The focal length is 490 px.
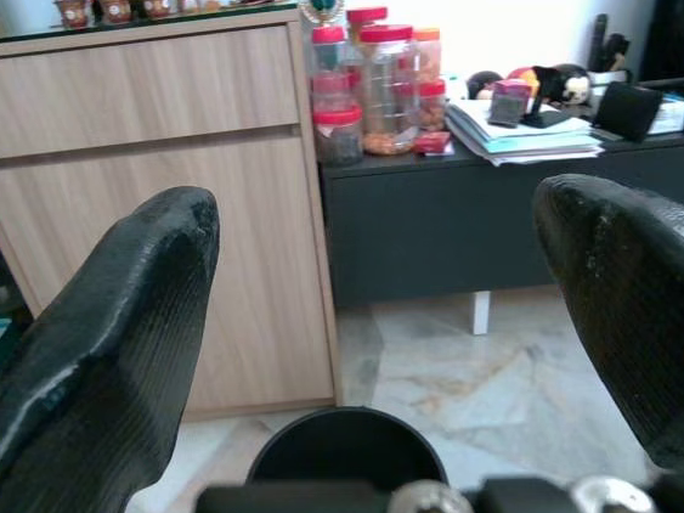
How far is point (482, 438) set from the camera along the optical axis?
3.568 ft

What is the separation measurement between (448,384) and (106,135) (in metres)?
0.928

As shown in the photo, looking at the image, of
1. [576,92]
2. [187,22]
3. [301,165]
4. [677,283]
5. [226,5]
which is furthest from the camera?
[576,92]

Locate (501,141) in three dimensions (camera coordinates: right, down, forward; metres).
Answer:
(0.307, -0.222, 0.958)

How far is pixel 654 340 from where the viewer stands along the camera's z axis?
6.8 centimetres

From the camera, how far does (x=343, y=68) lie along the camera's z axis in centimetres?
99.5

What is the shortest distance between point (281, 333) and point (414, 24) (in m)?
0.851

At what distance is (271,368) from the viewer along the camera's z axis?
103.8 cm

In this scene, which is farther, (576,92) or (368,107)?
(576,92)

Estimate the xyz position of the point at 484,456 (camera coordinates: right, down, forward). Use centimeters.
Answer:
(29.4, 41.5, 104.8)

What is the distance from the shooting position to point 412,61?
39.81 inches

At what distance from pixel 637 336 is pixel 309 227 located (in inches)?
32.48

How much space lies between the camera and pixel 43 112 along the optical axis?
2.489ft

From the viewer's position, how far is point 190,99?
76.2 centimetres

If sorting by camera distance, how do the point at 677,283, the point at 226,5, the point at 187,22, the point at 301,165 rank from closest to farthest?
1. the point at 677,283
2. the point at 187,22
3. the point at 301,165
4. the point at 226,5

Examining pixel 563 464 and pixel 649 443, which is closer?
pixel 649 443

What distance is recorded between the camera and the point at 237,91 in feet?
2.499

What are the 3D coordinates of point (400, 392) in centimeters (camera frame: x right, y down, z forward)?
(13.9, 32.6, 121.1)

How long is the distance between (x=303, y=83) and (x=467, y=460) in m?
0.809

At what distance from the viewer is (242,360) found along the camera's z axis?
1.022 metres

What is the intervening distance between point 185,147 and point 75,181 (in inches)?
7.77

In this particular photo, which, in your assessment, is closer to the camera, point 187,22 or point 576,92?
point 187,22

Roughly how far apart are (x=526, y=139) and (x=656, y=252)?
97.2cm
